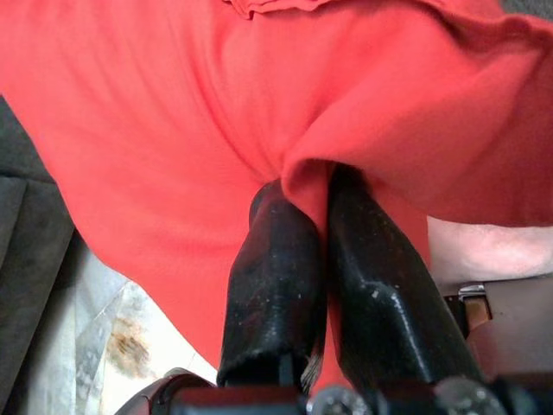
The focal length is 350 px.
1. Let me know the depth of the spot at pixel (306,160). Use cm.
It's 6.6 cm away.
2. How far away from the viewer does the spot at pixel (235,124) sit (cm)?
It's 10.3 cm away.
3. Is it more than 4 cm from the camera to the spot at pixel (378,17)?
yes
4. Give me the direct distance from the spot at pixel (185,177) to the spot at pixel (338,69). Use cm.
Approximately 6.5 cm.
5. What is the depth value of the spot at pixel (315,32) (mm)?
Looks like 89 mm.
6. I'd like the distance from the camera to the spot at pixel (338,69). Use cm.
Somewhere near 8.4 cm.
